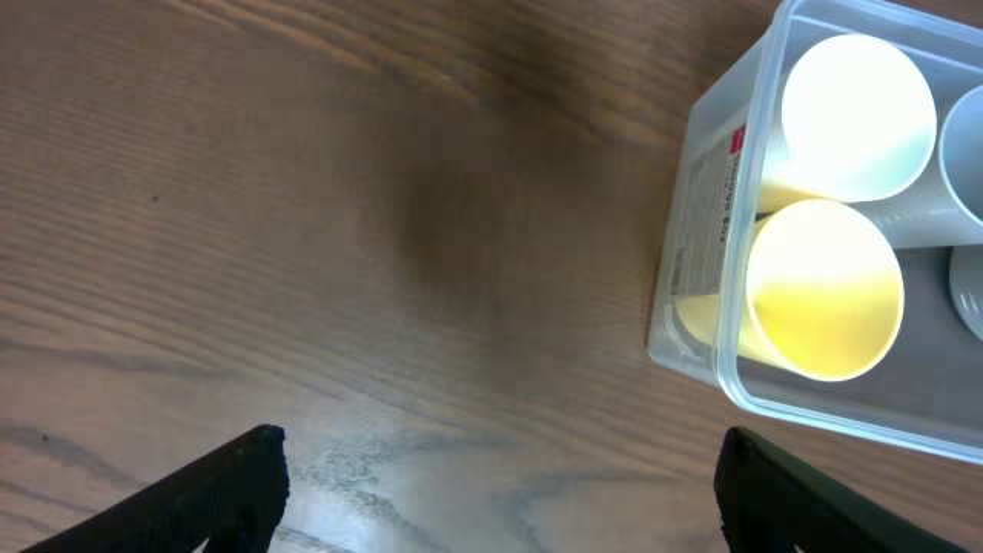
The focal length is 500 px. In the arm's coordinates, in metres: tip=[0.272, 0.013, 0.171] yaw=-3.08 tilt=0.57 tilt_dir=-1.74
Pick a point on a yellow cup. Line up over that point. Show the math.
Yellow cup: pixel (824, 294)
Where the gripper would land: (444, 370)
Gap right in the image ≈ 0.179 m
Gap up in the image ≈ 0.041 m
Image right, in the arm's axes = (cos(yaw), sin(yaw)) = (cos(-3.08), sin(-3.08)) = (-0.998, -0.062)
Image up, in the arm's axes = (-sin(yaw), cos(yaw)) = (0.062, -0.998)
Move = gap right × image right + gap up × image up = 0.179 × (-0.998, -0.062) + 0.041 × (0.062, -0.998) = (-0.176, -0.052) m
New position = tip + move = (0.272, 0.013) + (-0.176, -0.052) = (0.096, -0.039) m
Length of the move = √((-0.176)² + (-0.052)²) = 0.184 m
Lined up to begin with (within 0.02 m)? 0.184 ≥ 0.02, so no
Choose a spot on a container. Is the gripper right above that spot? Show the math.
Container: pixel (910, 406)
Where the gripper would land: (444, 370)
Gap right in the image ≈ 0.290 m
Gap up in the image ≈ -0.024 m
Image right, in the arm's axes = (cos(yaw), sin(yaw)) = (cos(-3.08), sin(-3.08)) = (-0.998, -0.062)
Image up, in the arm's axes = (-sin(yaw), cos(yaw)) = (0.062, -0.998)
Move = gap right × image right + gap up × image up = 0.290 × (-0.998, -0.062) + (-0.024) × (0.062, -0.998) = (-0.291, 0.006) m
New position = tip + move = (0.272, 0.013) + (-0.291, 0.006) = (-0.019, 0.019) m
Length of the move = √((-0.291)² + 0.006²) = 0.291 m
Lined up (within 0.02 m)? 0.291 ≥ 0.02, so no
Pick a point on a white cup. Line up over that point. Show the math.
White cup: pixel (851, 139)
Where the gripper would land: (444, 370)
Gap right in the image ≈ 0.175 m
Gap up in the image ≈ 0.108 m
Image right, in the arm's axes = (cos(yaw), sin(yaw)) = (cos(-3.08), sin(-3.08)) = (-0.998, -0.062)
Image up, in the arm's axes = (-sin(yaw), cos(yaw)) = (0.062, -0.998)
Move = gap right × image right + gap up × image up = 0.175 × (-0.998, -0.062) + 0.108 × (0.062, -0.998) = (-0.168, -0.119) m
New position = tip + move = (0.272, 0.013) + (-0.168, -0.119) = (0.104, -0.106) m
Length of the move = √((-0.168)² + (-0.119)²) = 0.206 m
Lined up to begin with (within 0.02 m)? 0.206 ≥ 0.02, so no
